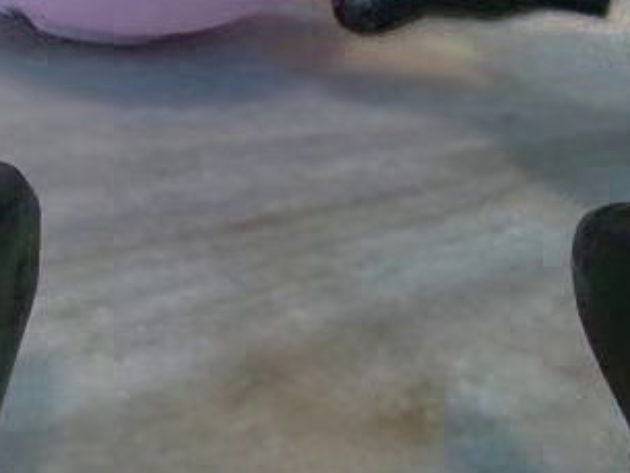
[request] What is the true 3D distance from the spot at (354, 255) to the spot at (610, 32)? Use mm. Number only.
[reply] 187
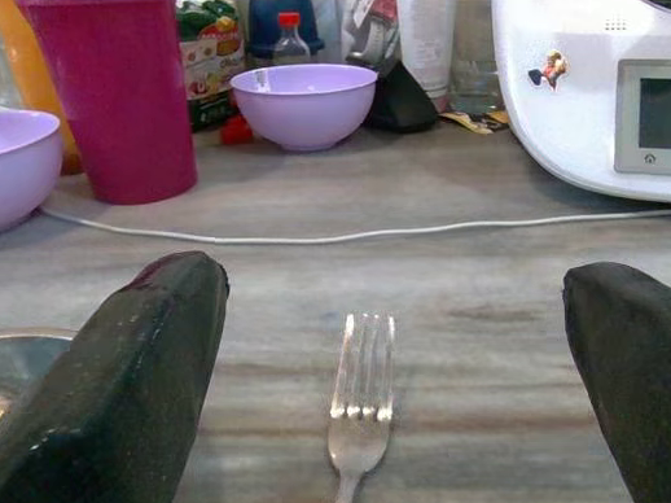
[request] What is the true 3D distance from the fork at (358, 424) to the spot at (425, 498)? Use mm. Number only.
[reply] 40
